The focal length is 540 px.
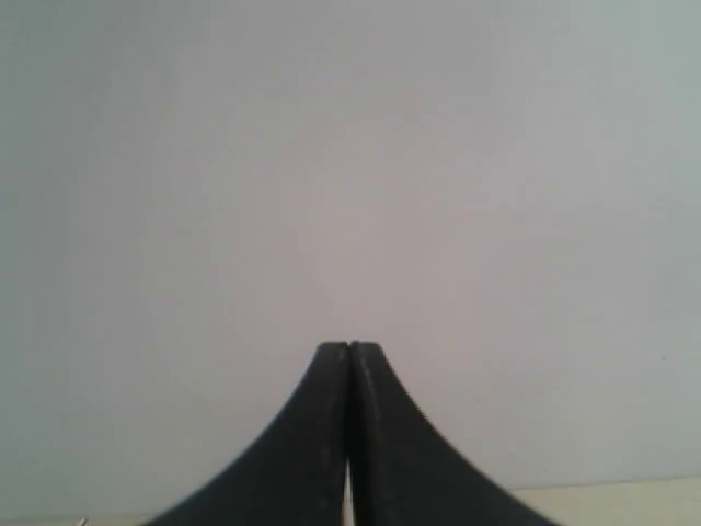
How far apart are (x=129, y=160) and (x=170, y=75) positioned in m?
0.106

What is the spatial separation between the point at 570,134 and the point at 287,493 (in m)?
0.627

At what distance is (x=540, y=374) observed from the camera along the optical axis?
67.2cm

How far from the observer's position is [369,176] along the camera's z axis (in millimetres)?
620

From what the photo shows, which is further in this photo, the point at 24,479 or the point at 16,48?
the point at 24,479

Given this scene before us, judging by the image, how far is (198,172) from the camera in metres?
0.617

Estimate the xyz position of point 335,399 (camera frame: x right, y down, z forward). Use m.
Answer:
(-0.002, 0.027, 0.091)

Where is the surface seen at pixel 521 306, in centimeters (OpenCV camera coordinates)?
(20.9, 8.2, 65.4)

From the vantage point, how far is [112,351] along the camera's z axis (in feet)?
2.154

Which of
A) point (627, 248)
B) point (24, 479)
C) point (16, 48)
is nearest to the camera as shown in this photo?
point (16, 48)

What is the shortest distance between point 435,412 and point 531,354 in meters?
0.139

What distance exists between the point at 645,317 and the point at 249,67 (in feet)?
1.807

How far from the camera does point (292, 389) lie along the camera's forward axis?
26.35 inches

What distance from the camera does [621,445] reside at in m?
0.692

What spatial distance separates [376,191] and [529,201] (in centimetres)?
17.9

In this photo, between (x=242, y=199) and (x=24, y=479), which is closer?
(x=242, y=199)

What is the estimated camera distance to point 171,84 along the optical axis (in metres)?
0.596

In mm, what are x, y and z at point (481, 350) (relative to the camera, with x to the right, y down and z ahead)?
(163, 137, 665)

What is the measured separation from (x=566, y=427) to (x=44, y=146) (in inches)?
27.85

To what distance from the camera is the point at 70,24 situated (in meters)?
0.582

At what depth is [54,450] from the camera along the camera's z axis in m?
0.681

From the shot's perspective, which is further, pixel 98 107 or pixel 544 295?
pixel 544 295

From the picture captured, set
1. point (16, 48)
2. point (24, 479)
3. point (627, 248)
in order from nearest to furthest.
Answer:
point (16, 48)
point (627, 248)
point (24, 479)
